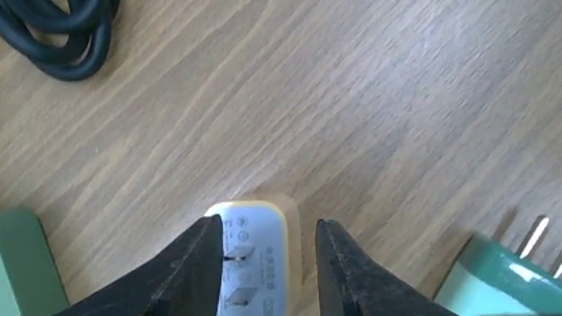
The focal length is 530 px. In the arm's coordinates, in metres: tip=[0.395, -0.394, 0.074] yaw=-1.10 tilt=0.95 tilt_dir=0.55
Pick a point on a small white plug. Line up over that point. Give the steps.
Small white plug: pixel (258, 277)
Spot straight below the gripper: (273, 225)
Gap right in the picture ~ -0.005 m
Gap up in the picture ~ -0.017 m
Picture right, in the arm's axes = (cos(yaw), sin(yaw)) = (cos(-1.10), sin(-1.10)) = (0.454, -0.891)
Picture up, in the arm's axes = (-sin(yaw), cos(yaw)) = (0.891, 0.454)
Move = gap right * picture right + gap up * picture up = -0.005 * (0.454, -0.891) + (-0.017) * (0.891, 0.454) = (-0.017, -0.003) m
Target = tip + move = (0.395, -0.394) + (-0.017, -0.003) = (0.378, -0.397) m
Length of the move = sqrt((-0.017)**2 + (-0.003)**2) = 0.017 m
Already lined up (within 0.02 m)? 0.017 < 0.02, so yes
